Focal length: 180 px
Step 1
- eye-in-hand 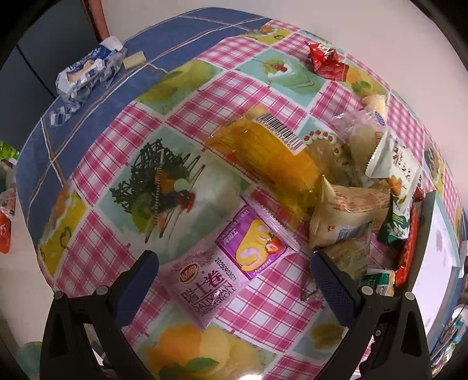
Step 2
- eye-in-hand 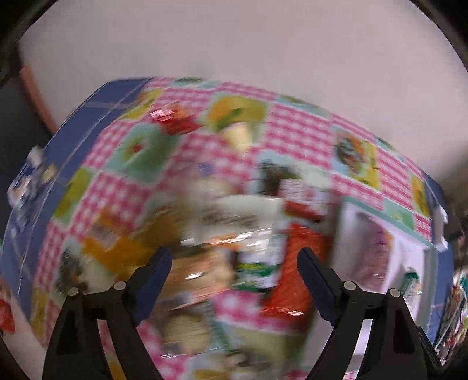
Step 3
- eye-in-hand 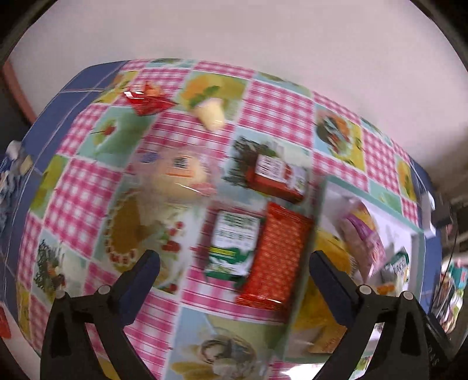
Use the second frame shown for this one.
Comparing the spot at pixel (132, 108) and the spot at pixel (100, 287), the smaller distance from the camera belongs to the spot at pixel (100, 287).
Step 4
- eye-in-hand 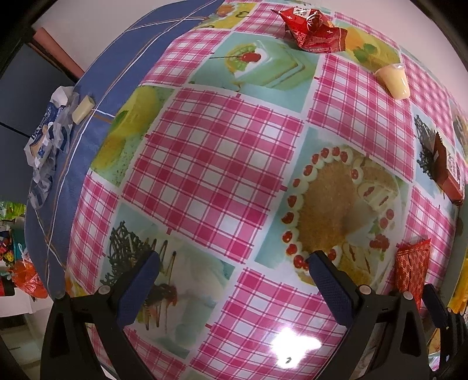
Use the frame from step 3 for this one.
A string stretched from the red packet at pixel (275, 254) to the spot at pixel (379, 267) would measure 155mm.
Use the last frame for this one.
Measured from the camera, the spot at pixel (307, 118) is 128mm away.
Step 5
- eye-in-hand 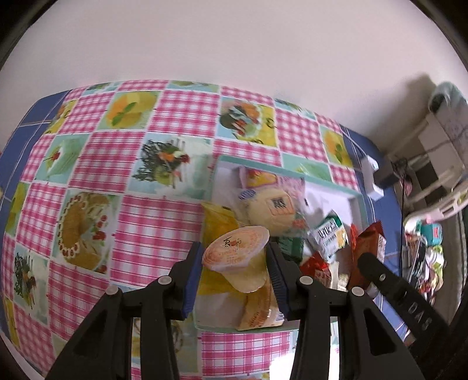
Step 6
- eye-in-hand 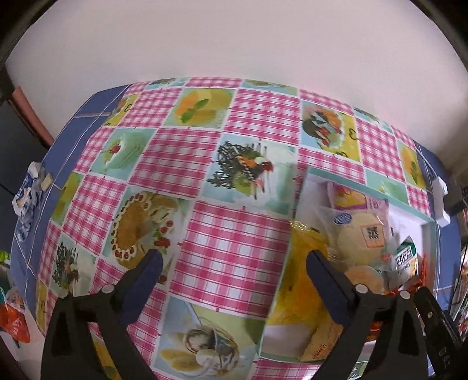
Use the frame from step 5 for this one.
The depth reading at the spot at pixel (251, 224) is 190mm.
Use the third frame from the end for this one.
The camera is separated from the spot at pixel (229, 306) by 118mm.
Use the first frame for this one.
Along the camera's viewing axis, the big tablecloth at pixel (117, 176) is 159mm out.
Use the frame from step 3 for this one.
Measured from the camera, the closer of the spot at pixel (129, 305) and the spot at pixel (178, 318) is the spot at pixel (129, 305).
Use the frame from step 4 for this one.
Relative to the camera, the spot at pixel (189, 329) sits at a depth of 118mm.
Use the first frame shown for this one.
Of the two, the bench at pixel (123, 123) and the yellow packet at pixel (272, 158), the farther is the bench.
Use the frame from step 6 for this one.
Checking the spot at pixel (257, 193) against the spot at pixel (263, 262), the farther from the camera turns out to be the spot at pixel (257, 193).
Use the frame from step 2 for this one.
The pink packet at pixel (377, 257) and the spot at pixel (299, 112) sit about 289mm from each other.
